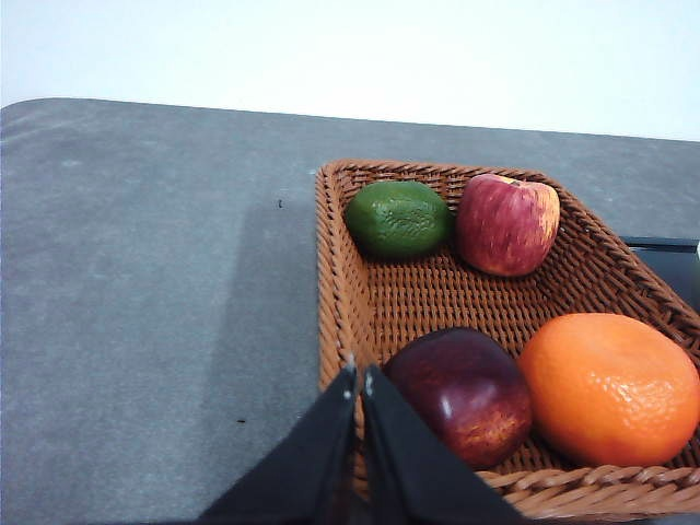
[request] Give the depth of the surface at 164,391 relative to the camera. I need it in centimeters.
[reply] 26.1 cm.
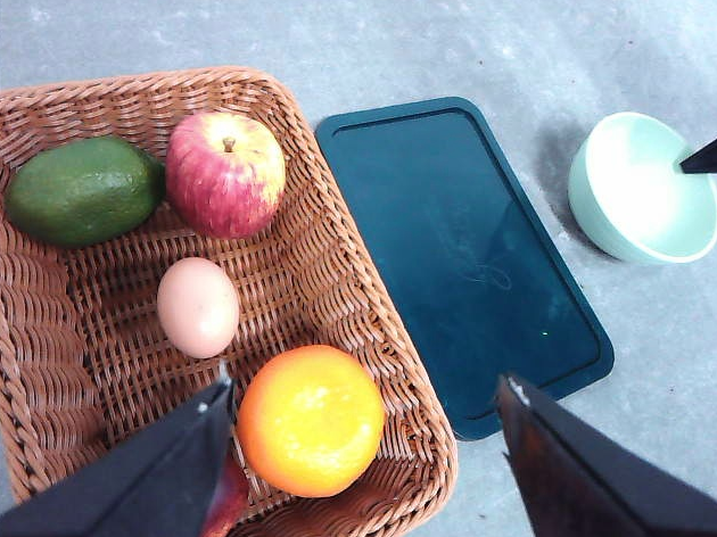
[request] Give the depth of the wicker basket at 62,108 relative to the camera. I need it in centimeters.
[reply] 30.7 cm.
